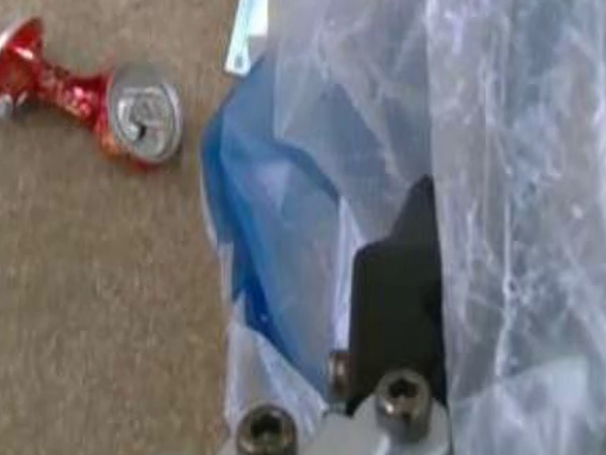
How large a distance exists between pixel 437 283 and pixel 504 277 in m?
0.018

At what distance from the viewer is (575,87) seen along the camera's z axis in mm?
98

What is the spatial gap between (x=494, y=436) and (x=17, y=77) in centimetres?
43.7

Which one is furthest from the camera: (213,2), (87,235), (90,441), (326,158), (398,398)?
(213,2)

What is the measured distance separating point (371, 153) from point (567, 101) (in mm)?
63

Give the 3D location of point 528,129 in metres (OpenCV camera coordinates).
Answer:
(0.034, -0.011, 0.098)

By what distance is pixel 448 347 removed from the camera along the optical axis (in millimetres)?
100

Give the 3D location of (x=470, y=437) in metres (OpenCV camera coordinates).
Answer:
(0.024, 0.022, 0.093)

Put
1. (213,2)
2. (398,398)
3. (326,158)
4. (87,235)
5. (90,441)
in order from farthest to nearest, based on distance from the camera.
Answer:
(213,2), (87,235), (90,441), (326,158), (398,398)

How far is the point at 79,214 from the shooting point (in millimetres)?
475

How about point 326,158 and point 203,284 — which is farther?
point 203,284

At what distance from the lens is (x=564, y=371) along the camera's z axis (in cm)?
9.2

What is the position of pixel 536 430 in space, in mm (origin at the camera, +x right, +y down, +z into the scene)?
(32, 21, 91)

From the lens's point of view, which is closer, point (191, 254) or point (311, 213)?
point (311, 213)

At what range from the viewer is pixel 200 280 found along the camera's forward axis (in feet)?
1.571

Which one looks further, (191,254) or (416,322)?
(191,254)

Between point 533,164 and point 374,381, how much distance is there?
35mm

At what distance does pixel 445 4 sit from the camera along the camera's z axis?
108mm

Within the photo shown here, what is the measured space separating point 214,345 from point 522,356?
38.4 centimetres

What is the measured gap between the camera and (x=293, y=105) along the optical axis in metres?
0.174

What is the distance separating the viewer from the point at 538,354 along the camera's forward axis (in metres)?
0.093

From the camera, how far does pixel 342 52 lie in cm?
16.2
